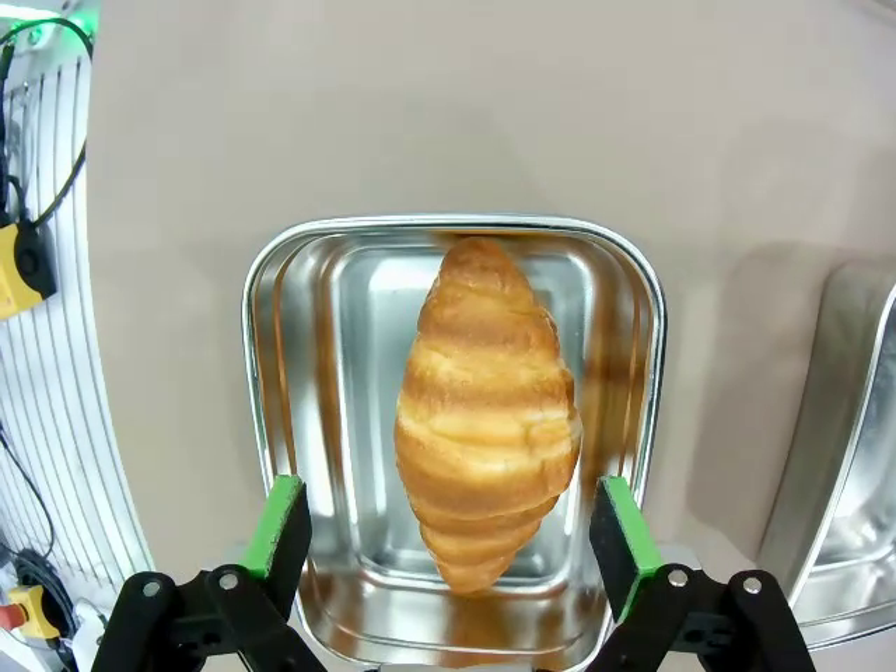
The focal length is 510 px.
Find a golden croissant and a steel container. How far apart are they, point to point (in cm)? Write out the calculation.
Golden croissant: at (489, 427), depth: about 15.8 cm
Steel container: at (343, 338), depth: about 20.4 cm
Offset in the image plane: about 6.3 cm
Depth offset = 20.4 - 15.8 = 4.6 cm
Total distance = sqrt(offset in the image plane^2 + depth offset^2) = sqrt(6.3^2 + 4.6^2) = 7.8 cm
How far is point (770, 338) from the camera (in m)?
0.184
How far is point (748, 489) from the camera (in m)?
0.203
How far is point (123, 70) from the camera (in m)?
0.188
